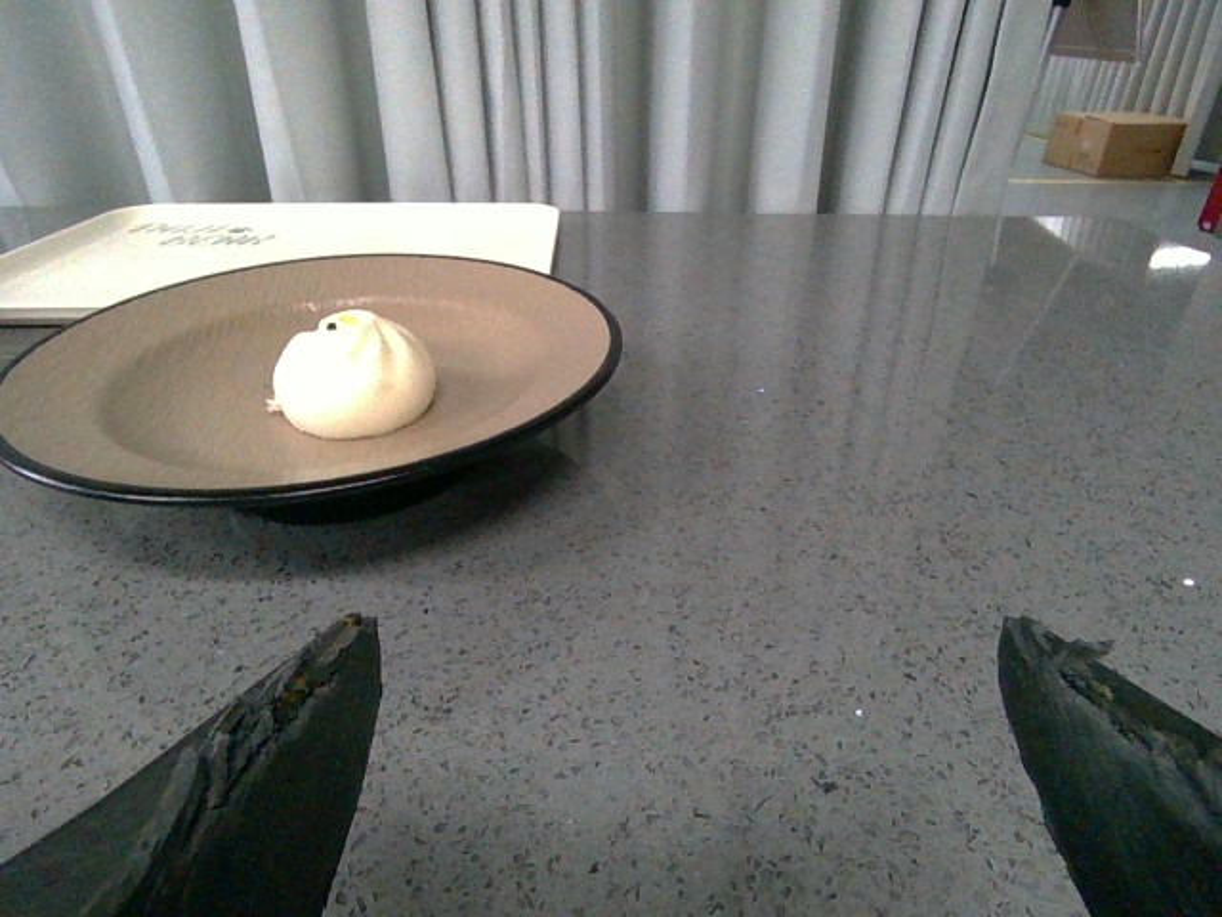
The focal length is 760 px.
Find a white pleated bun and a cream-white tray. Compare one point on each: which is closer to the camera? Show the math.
White pleated bun: at (354, 375), depth ≈ 26.5 cm
Cream-white tray: at (115, 258), depth ≈ 55.7 cm
Compare the depths: 26.5 < 55.7
Closer: white pleated bun
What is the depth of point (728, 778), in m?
0.180
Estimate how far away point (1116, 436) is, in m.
0.334
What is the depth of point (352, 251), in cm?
57.7
